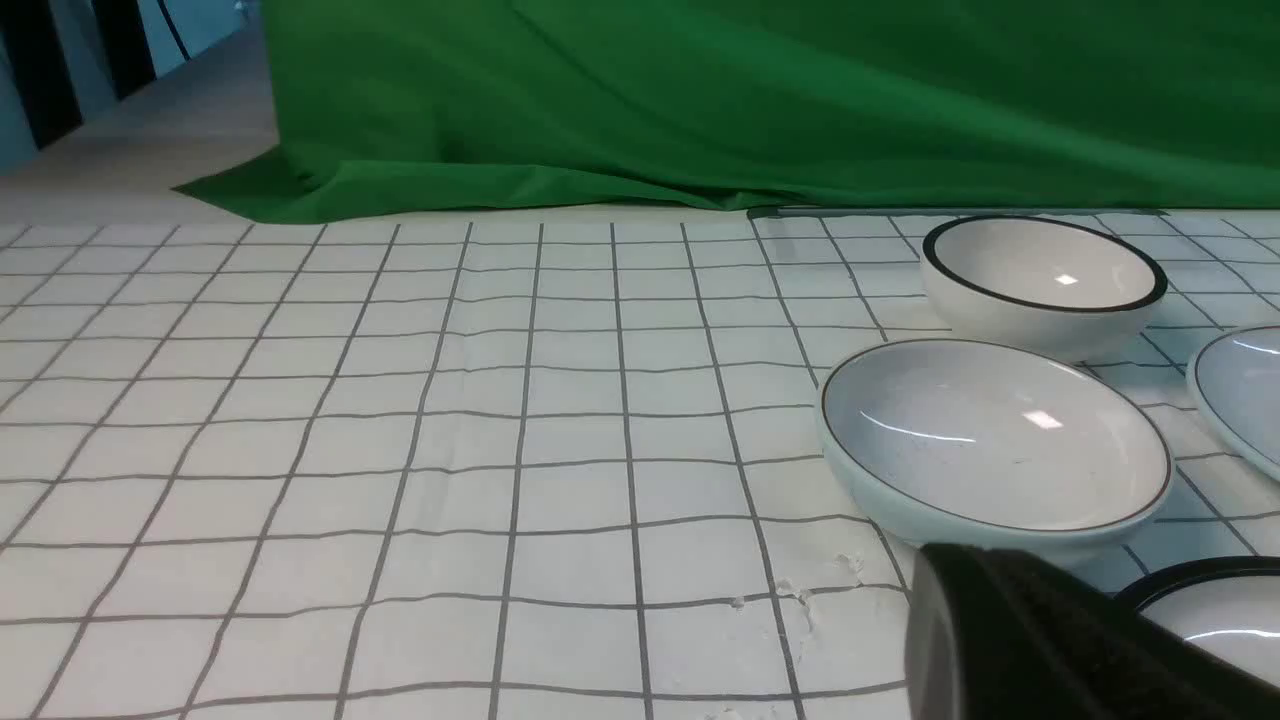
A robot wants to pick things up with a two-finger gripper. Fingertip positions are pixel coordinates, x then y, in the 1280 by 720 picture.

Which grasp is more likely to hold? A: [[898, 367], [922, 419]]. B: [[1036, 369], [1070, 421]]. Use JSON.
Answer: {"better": "A", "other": "finger_hits_object"}

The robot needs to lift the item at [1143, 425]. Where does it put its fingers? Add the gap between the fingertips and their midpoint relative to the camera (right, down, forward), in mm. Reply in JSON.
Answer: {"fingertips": [[794, 423], [872, 444]], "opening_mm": 35, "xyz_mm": [82, 27, 393]}

